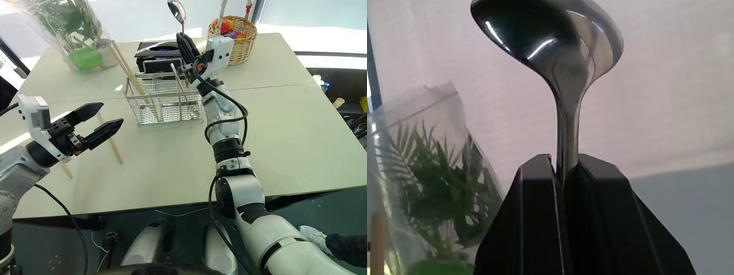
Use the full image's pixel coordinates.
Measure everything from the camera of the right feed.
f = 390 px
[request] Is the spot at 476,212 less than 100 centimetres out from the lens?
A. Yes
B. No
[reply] A
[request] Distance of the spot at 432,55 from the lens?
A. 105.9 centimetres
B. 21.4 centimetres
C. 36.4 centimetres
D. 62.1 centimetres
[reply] A
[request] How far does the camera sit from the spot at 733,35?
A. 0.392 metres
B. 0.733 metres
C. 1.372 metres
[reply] B
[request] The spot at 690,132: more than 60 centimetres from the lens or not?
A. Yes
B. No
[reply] A
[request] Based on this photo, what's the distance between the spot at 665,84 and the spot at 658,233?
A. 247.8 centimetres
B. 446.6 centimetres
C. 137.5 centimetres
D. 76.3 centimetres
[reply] D
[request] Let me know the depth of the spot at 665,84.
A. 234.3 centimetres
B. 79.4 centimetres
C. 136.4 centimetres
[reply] B
